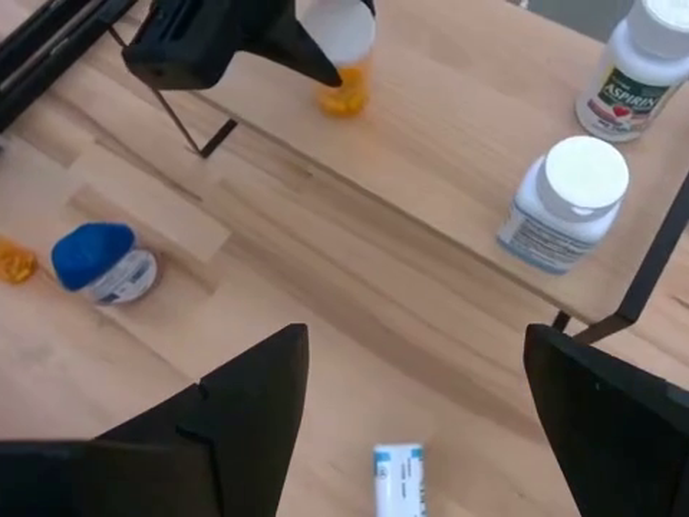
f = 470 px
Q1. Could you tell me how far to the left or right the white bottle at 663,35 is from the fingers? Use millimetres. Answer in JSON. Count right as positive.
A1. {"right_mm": 136}

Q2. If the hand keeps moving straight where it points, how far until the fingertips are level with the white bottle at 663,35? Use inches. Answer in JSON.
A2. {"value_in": 6.6}

